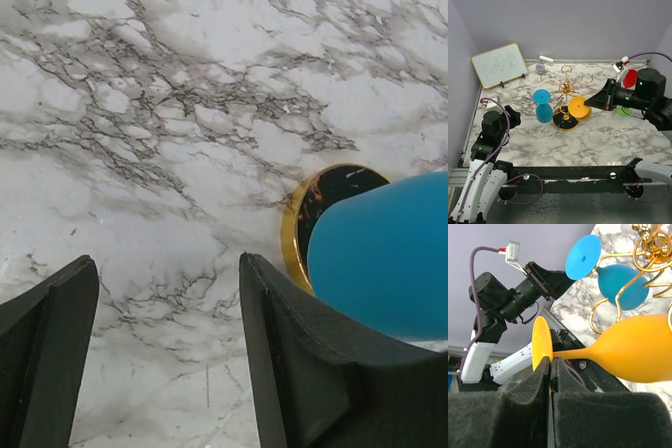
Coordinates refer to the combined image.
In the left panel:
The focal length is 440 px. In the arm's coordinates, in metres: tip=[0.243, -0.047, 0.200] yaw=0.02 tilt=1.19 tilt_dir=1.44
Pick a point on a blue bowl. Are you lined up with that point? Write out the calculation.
Blue bowl: pixel (433, 254)
Spot straight below the gripper: (84, 305)
Offset right in the image: about 0.115 m
Offset up in the image: about 0.010 m
Image right, in the arm's axes = (cos(yaw), sin(yaw)) = (cos(0.02), sin(0.02)) = (1.000, 0.020)
Image up, in the arm's axes = (-sin(yaw), cos(yaw)) = (-0.020, 1.000)
Move = offset right * image right + offset up * image up = 0.115 * (1.000, 0.020) + 0.010 * (-0.020, 1.000) = (0.115, 0.012) m
New position = tip + move = (0.243, -0.047) + (0.115, 0.012) = (0.358, -0.035) m
Distance to move = sqrt(0.115^2 + 0.012^2) = 0.116 m
Lined up (within 0.02 m)? 0.116 >= 0.02, so no
